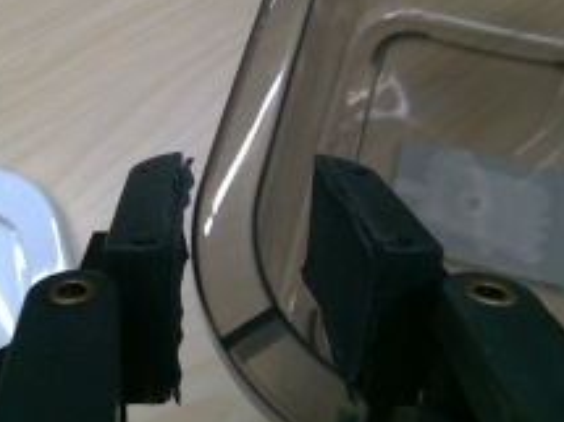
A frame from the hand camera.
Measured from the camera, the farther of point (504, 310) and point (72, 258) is point (72, 258).
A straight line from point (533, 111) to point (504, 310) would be 22 centimetres long.
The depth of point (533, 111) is 27 centimetres.
